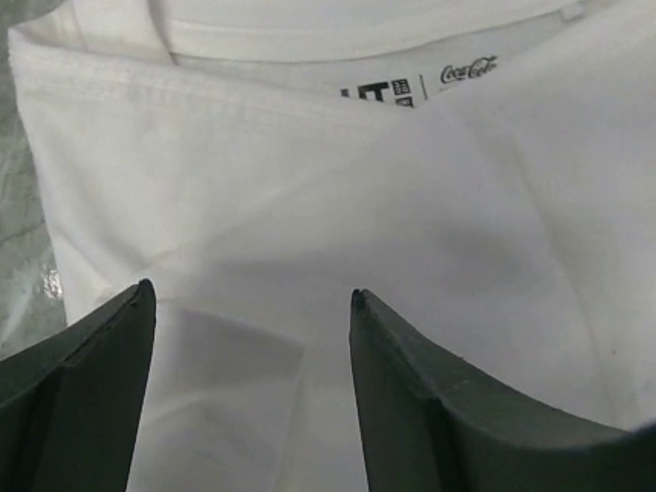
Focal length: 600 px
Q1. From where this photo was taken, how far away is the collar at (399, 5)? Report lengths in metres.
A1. I'd say 0.180m.

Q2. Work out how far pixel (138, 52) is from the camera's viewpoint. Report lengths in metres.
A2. Looks like 0.179m.

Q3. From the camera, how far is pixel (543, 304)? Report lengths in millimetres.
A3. Its depth is about 184mm.

